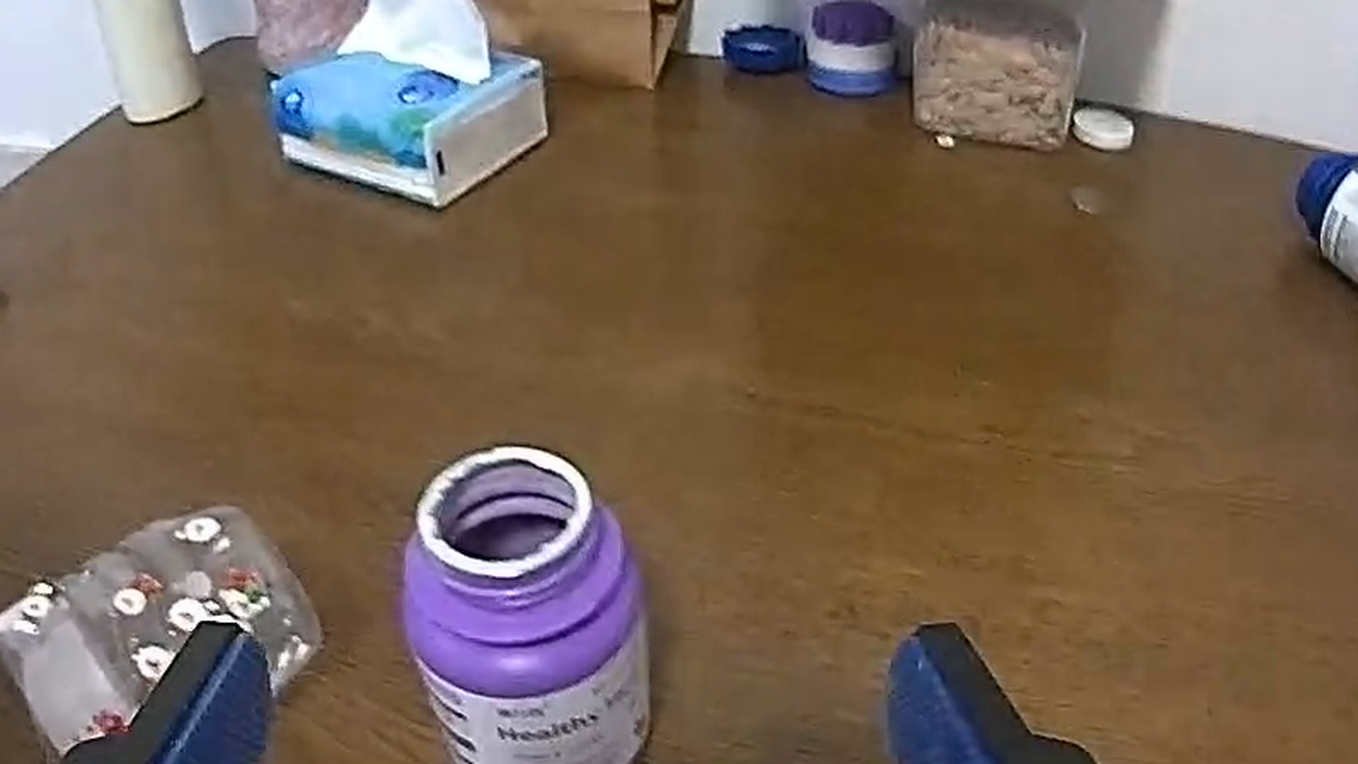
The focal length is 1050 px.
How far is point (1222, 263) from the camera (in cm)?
47.7
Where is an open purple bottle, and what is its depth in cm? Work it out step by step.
Position in the image: (532, 648)
Endpoints: (418, 668), (642, 585)
Size in the image = √((642 - 418)² + (668 - 585)²) = 239 px
Actual size ≈ 6.0 cm
Distance from the camera = focal length × actual size / size in the image = 1050 × 6.0 / 239 = 26.4 cm
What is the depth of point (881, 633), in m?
0.327
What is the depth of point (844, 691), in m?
0.311
